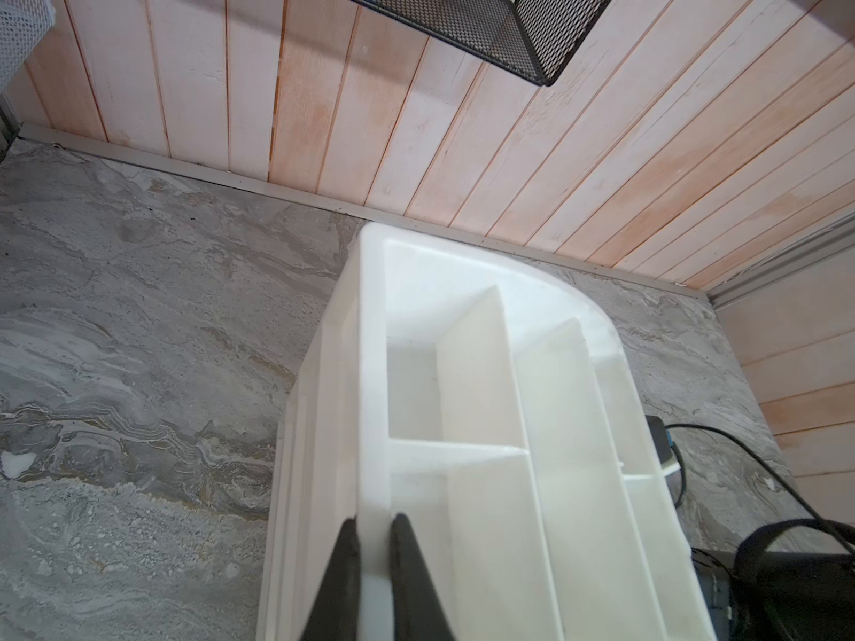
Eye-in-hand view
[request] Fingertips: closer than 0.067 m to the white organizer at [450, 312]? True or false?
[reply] false
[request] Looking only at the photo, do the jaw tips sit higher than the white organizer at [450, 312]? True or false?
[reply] false
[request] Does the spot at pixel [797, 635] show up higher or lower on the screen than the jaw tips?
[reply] lower
